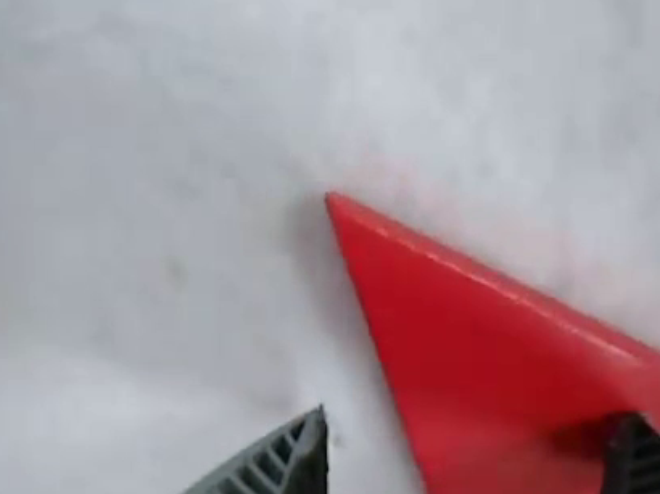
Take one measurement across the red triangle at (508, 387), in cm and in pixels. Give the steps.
Real span ≈ 4.0 cm
Edges: (404, 424), (638, 342)
Span in the image = √((638 − 404)² + (424 − 342)²) = 248 px
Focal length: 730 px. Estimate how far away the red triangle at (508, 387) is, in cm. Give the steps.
Depth = focal length × real span / span in the image = 730 × 4.0 / 248 = 11.8 cm
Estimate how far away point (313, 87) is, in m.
0.11
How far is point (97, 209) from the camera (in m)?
0.11
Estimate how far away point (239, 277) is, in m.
0.12
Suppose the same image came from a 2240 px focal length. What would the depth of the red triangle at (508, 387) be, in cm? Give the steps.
Depth = focal length × real span / span in the image = 2240 × 4.0 / 248 = 36.1 cm
